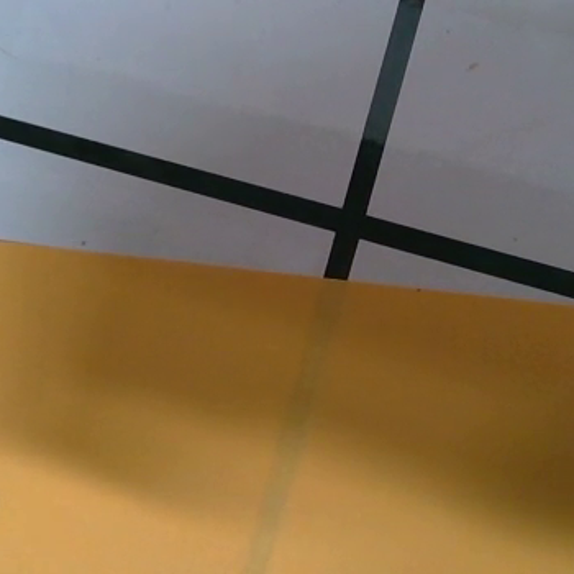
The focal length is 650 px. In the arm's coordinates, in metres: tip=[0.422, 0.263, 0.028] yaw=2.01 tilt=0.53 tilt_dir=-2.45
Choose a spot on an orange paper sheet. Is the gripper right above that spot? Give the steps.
Orange paper sheet: at (217, 440)
Spot straight below the gripper: (311, 439)
Gap right in the picture ~ -0.016 m
Gap up in the picture ~ 0.000 m
Picture right, in the arm's axes = (cos(yaw), sin(yaw)) = (cos(2.01), sin(2.01)) = (-0.425, 0.905)
Picture up, in the arm's axes = (-sin(yaw), cos(yaw)) = (-0.905, -0.425)
Move = gap right * picture right + gap up * picture up = -0.016 * (-0.425, 0.905) + 0.000 * (-0.905, -0.425) = (0.007, -0.014) m
Goal = tip + move = (0.422, 0.263) + (0.007, -0.014) = (0.429, 0.249) m
Length of the move = sqrt(0.007**2 + (-0.014)**2) = 0.016 m
Lined up (within 0.02 m)? 0.016 < 0.02, so yes
